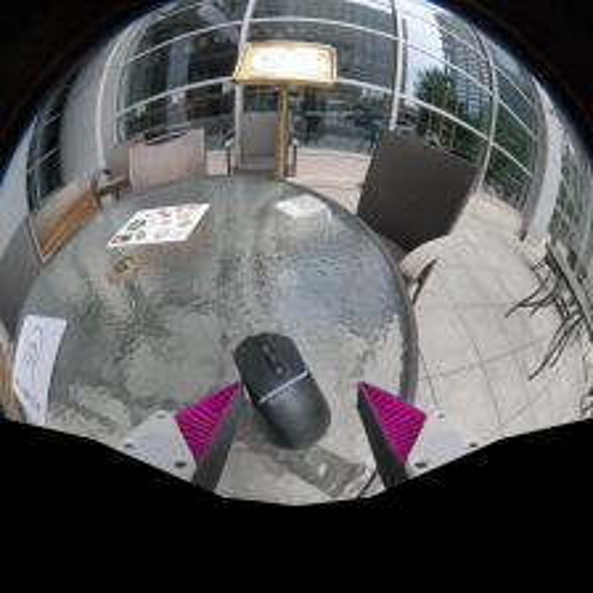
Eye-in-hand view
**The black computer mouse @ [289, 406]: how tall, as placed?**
4.3cm

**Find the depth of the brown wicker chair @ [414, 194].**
83.5cm

